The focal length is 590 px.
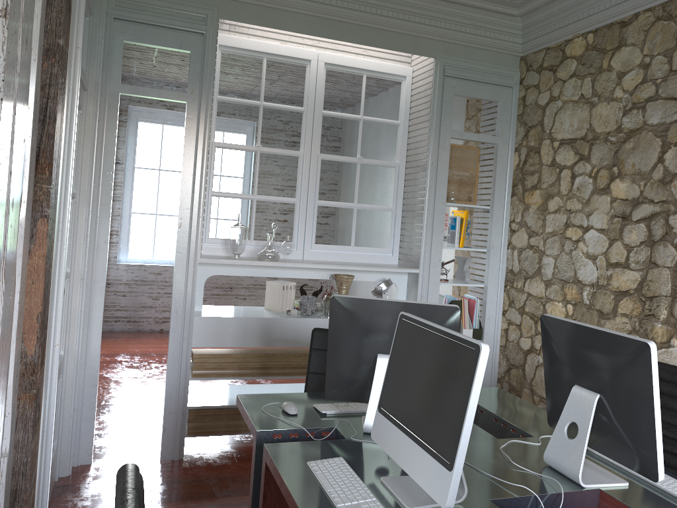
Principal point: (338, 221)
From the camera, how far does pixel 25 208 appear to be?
1658 mm

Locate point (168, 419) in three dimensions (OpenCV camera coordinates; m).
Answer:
(-1.01, 1.18, 3.49)

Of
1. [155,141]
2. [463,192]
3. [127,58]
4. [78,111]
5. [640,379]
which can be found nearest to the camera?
[640,379]

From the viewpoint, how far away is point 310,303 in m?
3.88

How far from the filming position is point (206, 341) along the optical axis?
11.7ft

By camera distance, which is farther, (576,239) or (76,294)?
(576,239)

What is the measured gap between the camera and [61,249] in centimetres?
210

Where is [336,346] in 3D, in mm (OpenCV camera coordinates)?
(-6, 474, 2220)

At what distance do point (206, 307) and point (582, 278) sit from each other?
2378 millimetres

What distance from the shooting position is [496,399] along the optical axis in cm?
268

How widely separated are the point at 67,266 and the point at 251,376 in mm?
1288

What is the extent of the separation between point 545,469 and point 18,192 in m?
1.80

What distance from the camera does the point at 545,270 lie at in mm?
3828

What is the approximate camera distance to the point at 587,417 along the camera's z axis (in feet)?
6.06

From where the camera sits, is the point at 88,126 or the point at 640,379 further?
the point at 88,126

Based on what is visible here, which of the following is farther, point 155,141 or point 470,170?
point 155,141

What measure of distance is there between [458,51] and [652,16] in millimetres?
1257

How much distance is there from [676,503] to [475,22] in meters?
3.15

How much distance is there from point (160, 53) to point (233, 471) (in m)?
2.48

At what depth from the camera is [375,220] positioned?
4.29 m

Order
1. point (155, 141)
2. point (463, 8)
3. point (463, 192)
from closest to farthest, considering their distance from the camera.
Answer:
1. point (463, 8)
2. point (463, 192)
3. point (155, 141)

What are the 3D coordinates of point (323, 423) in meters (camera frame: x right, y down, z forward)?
(-0.06, 0.76, 2.20)

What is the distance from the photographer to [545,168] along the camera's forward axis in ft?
12.8
